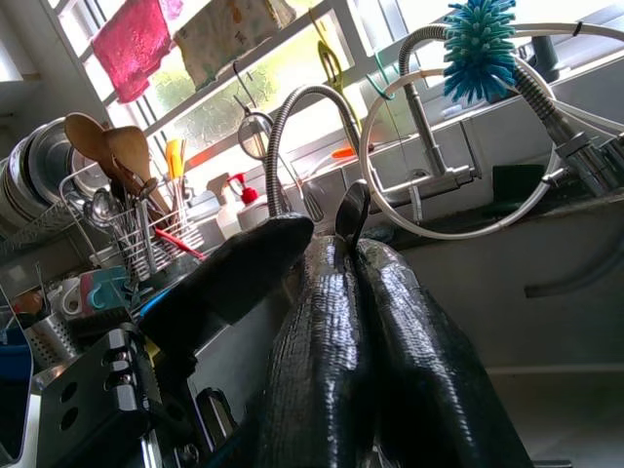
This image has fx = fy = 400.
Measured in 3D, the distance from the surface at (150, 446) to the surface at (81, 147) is 64.7cm.
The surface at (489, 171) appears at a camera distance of 51.3cm.
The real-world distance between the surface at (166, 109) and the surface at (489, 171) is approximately 71.3cm.
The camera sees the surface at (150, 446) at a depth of 10.2cm.
